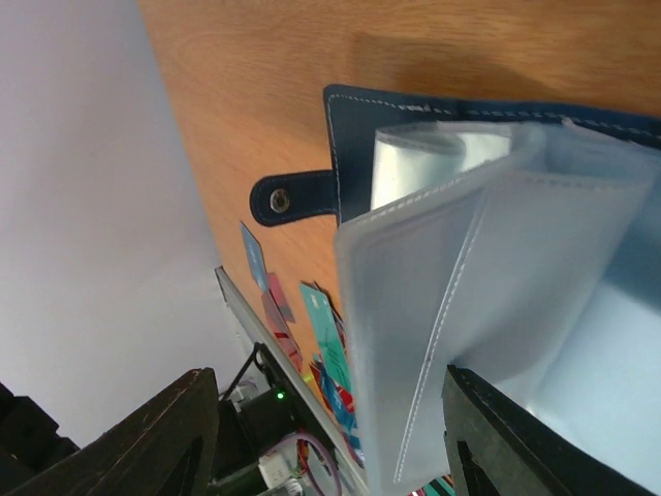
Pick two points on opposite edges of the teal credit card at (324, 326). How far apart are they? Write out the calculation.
Actual size: about 8.5 cm
Edge pixels: (312, 288), (345, 389)
Apparent size = sqrt((345 - 312)^2 + (389 - 288)^2) = 106 px
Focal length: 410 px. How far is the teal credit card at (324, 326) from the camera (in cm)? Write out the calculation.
Distance = focal length * actual size / apparent size = 410 * 8.5 / 106 = 32.9 cm
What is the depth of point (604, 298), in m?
0.102
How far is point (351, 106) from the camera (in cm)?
16.4
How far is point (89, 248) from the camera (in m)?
0.622
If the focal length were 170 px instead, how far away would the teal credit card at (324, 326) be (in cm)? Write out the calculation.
Distance = focal length * actual size / apparent size = 170 * 8.5 / 106 = 13.6 cm
